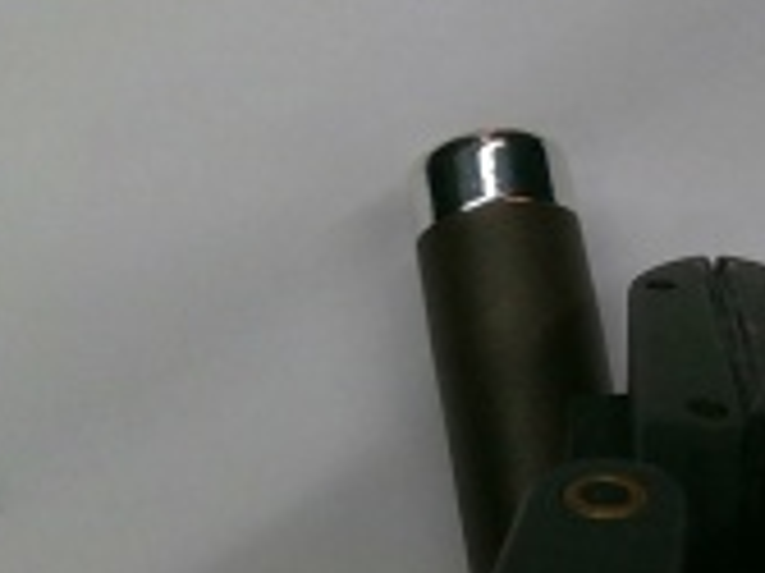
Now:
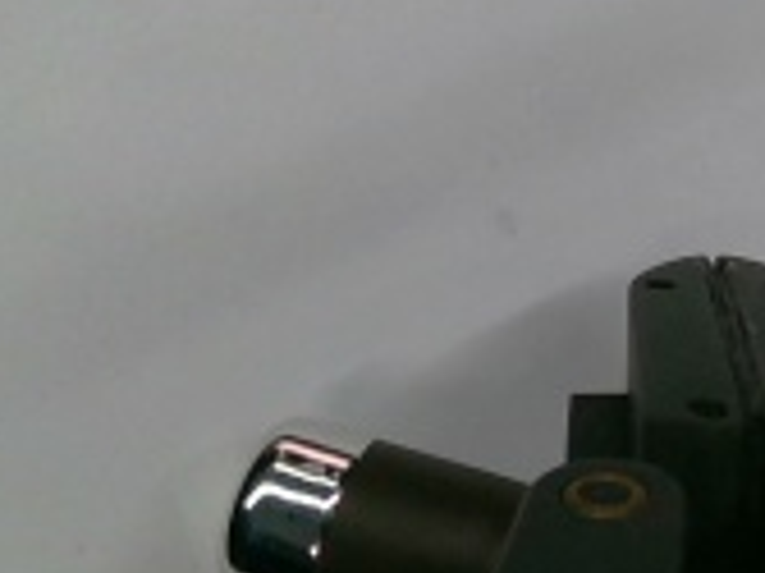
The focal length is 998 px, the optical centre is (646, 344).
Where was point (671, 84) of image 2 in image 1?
[186, 323]
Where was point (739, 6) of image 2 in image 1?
[264, 230]
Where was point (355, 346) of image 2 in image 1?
out of view
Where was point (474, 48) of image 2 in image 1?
out of view
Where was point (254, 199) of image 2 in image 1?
out of view
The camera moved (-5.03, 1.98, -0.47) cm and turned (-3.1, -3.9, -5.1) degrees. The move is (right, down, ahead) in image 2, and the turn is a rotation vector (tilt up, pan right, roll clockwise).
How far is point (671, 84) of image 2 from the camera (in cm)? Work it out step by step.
Same point in image 1: (186, 323)
Lens distortion: small
Without the rotation = (186, 323) rotated by (3.1, 3.9, 5.1) degrees = (270, 233)
Shift in x = 270 − 671 = -401 px
Pixels from centre = 270 − 646 = -376 px
Depth = (focal length × move right − pixels from centre × move ahead) ÷ shift = (998 × (-5.03) − (-376) × (-0.47)) ÷ (-401) = (-5019.94 − 176.72) ÷ (-401) = -5196.66 ÷ (-401) = 13.0 cm
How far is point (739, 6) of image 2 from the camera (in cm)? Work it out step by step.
Same point in image 1: (264, 230)
Lens distortion: small
Without the rotation = (264, 230) rotated by (3.1, 3.9, 5.1) degrees = (351, 148)
Shift in x = 351 − 739 = -388 px
Pixels from centre = 351 − 646 = -295 px
Depth = (focal length × move right − pixels from centre × move ahead) ÷ shift = (998 × (-5.03) − (-295) × (-0.47)) ÷ (-388) = (-5019.94 − 138.65) ÷ (-388) = -5158.59 ÷ (-388) = 13.3 cm
